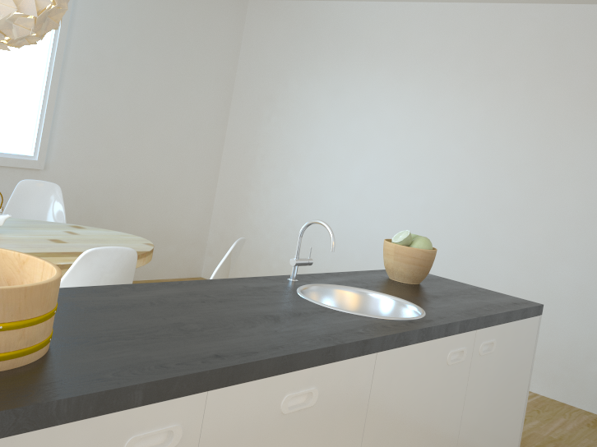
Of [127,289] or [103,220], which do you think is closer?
[127,289]

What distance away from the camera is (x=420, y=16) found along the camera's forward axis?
5672 mm

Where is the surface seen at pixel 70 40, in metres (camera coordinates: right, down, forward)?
(-1.73, -1.39, 5.45)

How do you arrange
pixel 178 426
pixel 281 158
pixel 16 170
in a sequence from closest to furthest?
1. pixel 178 426
2. pixel 16 170
3. pixel 281 158

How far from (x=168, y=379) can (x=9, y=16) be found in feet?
7.45

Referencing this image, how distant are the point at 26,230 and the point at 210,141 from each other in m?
3.15

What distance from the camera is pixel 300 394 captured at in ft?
5.48

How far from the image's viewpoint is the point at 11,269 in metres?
1.48

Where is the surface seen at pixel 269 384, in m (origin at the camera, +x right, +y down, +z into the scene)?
(-0.06, 0.33, 1.55)

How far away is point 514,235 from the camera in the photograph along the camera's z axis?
519 centimetres

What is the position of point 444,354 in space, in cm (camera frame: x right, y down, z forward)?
(43, 38, 220)

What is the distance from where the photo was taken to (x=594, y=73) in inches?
191

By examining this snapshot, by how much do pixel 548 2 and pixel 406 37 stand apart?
3.84 ft

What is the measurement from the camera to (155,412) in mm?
1310

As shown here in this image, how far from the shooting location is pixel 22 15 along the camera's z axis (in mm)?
3039

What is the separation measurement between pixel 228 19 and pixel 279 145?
4.25ft

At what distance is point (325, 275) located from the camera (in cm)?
264

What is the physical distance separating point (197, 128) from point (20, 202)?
2317 millimetres

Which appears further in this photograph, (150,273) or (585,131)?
(150,273)

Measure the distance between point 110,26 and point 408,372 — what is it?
14.9 feet

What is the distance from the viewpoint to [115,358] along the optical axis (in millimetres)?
1372

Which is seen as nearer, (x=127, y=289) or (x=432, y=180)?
(x=127, y=289)

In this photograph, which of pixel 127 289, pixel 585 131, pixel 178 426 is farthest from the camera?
pixel 585 131
